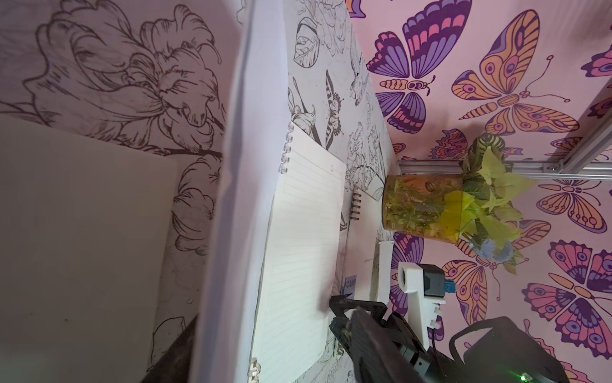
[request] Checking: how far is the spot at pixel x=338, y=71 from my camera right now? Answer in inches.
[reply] 13.2 inches
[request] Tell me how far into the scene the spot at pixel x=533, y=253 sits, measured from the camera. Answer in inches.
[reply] 27.2 inches
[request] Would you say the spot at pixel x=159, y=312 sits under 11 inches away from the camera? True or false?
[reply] true
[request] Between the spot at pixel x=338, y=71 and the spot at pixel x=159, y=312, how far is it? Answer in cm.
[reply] 32.7 centimetres
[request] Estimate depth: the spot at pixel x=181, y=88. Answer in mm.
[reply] 136 millimetres
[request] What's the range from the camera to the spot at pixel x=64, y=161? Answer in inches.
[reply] 3.6 inches
